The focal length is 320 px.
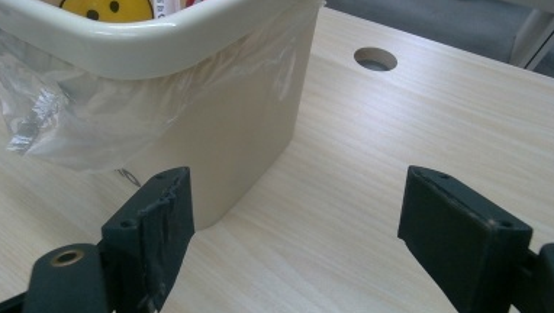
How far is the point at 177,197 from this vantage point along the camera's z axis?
83 millimetres

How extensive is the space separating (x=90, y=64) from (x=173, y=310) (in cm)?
14.9

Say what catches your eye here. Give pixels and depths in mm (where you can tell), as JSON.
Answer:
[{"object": "crumpled clear plastic liner", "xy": [55, 126]}, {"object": "bin", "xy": [200, 118], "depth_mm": 146}]

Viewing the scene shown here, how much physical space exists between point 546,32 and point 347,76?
4.645ft

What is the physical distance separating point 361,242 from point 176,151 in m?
0.143

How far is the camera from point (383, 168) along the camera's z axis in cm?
26.5

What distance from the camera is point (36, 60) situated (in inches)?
5.07

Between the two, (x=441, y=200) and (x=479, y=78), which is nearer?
(x=441, y=200)

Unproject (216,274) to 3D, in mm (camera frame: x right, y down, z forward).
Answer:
(-39, 77, 201)

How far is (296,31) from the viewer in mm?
176

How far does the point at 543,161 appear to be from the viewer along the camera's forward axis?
282 millimetres

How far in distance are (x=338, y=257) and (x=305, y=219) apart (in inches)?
1.38

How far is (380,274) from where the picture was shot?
208mm

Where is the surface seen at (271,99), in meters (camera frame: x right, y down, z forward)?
(-0.003, -0.035, 0.196)

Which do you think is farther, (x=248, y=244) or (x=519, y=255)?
(x=248, y=244)

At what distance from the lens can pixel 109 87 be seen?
0.115 meters

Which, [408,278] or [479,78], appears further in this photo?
[479,78]

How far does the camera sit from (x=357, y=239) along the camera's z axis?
223 mm
